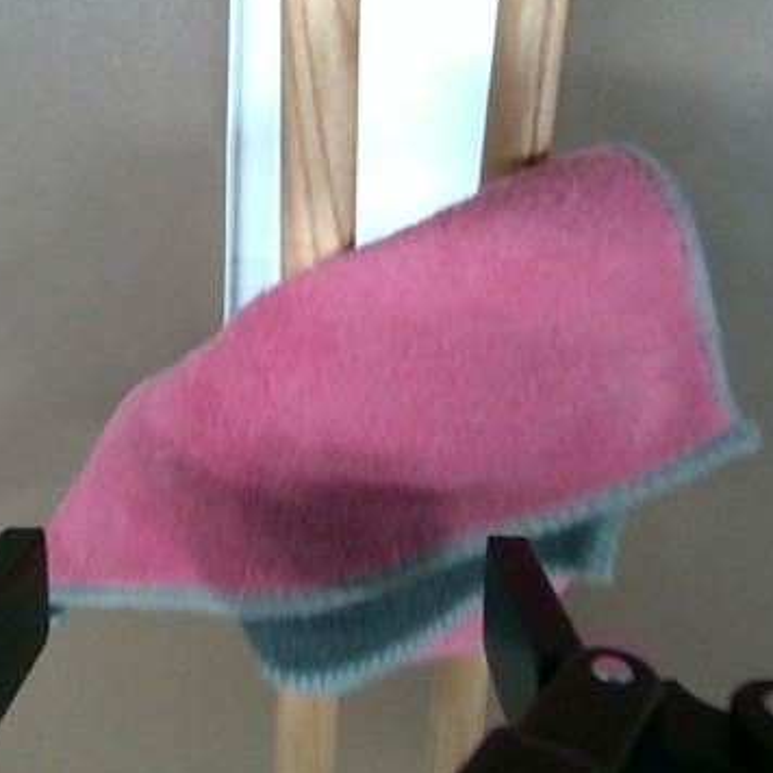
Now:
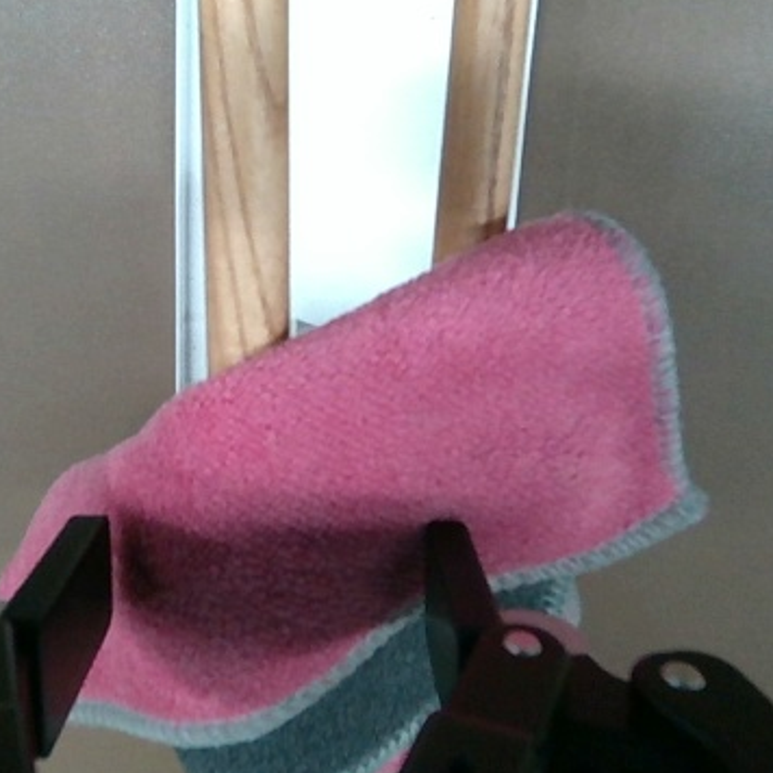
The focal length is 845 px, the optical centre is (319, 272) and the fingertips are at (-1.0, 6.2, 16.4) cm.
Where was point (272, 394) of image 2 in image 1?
[344, 294]
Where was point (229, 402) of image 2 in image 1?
[304, 301]
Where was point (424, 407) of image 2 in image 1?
[479, 313]
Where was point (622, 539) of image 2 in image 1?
[678, 462]
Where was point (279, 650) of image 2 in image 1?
[335, 539]
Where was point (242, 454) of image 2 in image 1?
[314, 349]
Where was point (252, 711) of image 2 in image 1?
[313, 588]
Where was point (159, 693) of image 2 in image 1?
[229, 569]
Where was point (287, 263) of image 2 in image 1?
[355, 180]
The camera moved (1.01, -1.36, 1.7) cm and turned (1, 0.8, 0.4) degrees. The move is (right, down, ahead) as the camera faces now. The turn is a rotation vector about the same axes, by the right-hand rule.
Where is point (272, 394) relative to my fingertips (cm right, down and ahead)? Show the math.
Same point in image 1: (344, 294)
Lens distortion: small
Corrected for the turn = (344, 294) rotated by (-1, -0.8, -0.4) degrees = (332, 309)
Shift in y = 309 - 394 = -85 px
Pixels from centre = 309 - 272 = 37 px
Depth = (focal length * move down - pixels from centre * move ahead) / shift = (845 * (-1.36) - 37 * 1.7) / (-85) = (-1149.2 - 62.9) / (-85) = -1212.1 / (-85) = 14.3 cm
Right of the camera = (x - centre x) * depth / focal length = (272 - 319) * 14.3 / 845 = -0.8 cm
Down from the camera = (y - centre y) * depth / focal length = (394 - 272) * 14.3 / 845 = 2.1 cm
From the fingertips = (right, down, depth) - fingertips = (-0.8, 2.1, 14.3) - (-1.0, 6.2, 16.4) = (0.2, -4.1, -2.1) cm
Between the fingers? no
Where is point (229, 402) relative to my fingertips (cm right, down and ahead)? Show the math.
Same point in image 1: (304, 301)
Lens distortion: small
Corrected for the turn = (304, 301) rotated by (-1, -0.8, -0.4) degrees = (292, 316)
Shift in y = 316 - 402 = -86 px
Pixels from centre = 316 - 272 = 44 px
Depth = (focal length * move down - pixels from centre * move ahead) / shift = (845 * (-1.36) - 44 * 1.7) / (-86) = (-1149.2 - 74.8) / (-86) = -1224 / (-86) = 14.2 cm
Right of the camera = (x - centre x) * depth / focal length = (229 - 319) * 14.2 / 845 = -1.5 cm
Down from the camera = (y - centre y) * depth / focal length = (402 - 272) * 14.2 / 845 = 2.2 cm
From the fingertips = (right, down, depth) - fingertips = (-1.5, 2.2, 14.2) - (-1.0, 6.2, 16.4) = (-0.5, -4.0, -2.2) cm
Between the fingers? no
